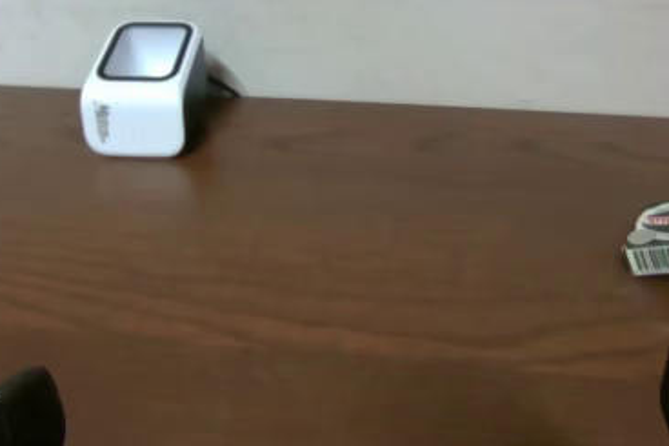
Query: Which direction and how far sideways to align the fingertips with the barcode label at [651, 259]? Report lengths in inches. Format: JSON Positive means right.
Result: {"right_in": 7.4}
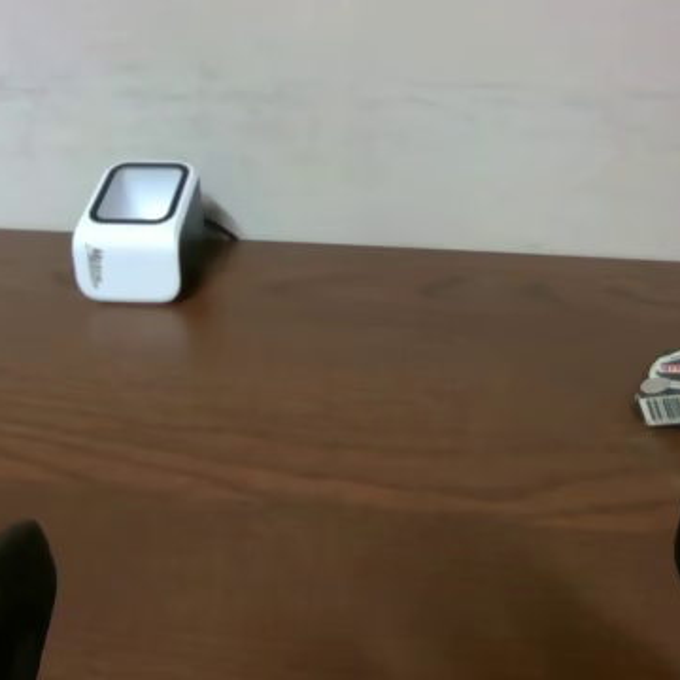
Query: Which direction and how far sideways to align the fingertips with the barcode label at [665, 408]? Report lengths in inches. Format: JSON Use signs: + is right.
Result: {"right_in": 7.4}
